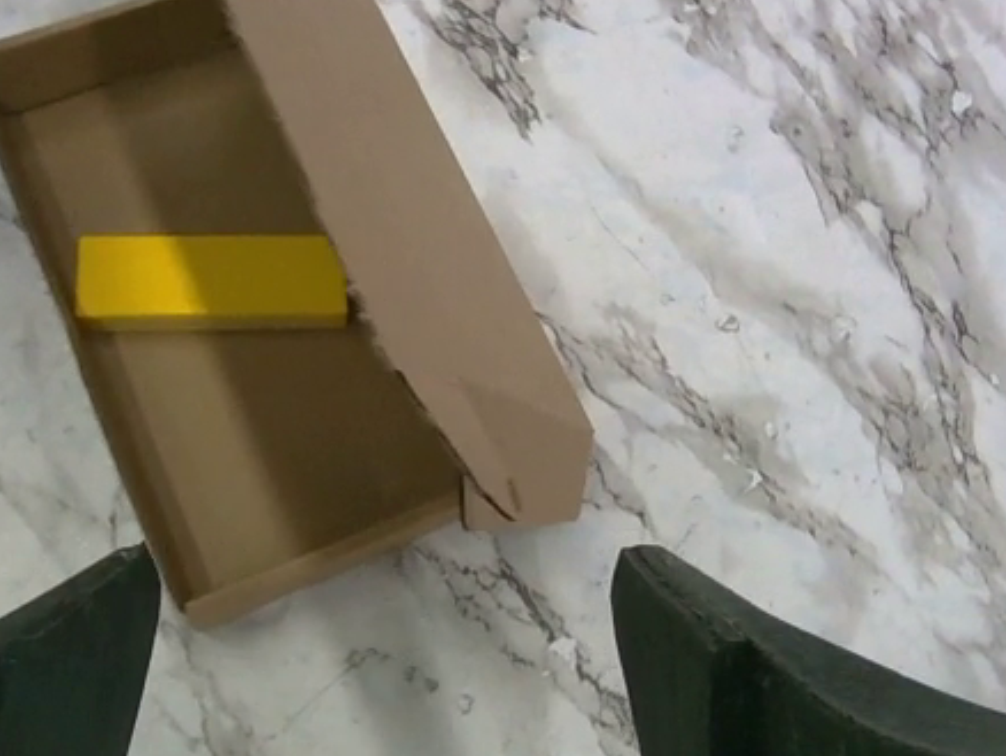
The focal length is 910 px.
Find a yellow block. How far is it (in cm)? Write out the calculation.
Position in the image: (141, 281)
Endpoints: (211, 237), (211, 327)
Apparent span = 327 - 237 = 90 px
True span ≈ 3.0 cm
Distance from the camera = focal length · true span / apparent span = 910 · 3.0 / 90 = 30.3 cm
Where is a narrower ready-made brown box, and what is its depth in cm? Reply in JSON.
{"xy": [306, 419], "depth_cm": 30.1}
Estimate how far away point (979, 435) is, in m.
0.329
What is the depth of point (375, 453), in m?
0.301
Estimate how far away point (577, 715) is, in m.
0.288
